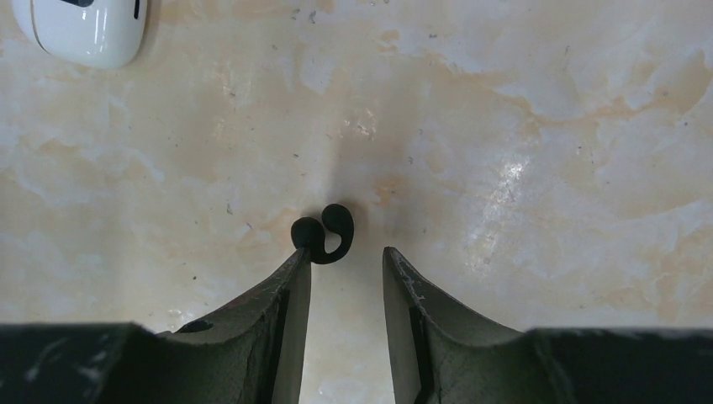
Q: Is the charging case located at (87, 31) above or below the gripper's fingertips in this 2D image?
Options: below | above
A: above
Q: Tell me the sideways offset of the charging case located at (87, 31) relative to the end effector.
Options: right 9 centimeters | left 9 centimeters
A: left 9 centimeters
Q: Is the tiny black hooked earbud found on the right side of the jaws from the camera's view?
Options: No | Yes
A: No
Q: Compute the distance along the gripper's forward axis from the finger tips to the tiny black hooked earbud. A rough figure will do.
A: 1 centimeter
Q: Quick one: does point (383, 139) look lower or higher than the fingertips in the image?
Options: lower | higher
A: higher
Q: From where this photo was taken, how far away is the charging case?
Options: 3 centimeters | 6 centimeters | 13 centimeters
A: 13 centimeters
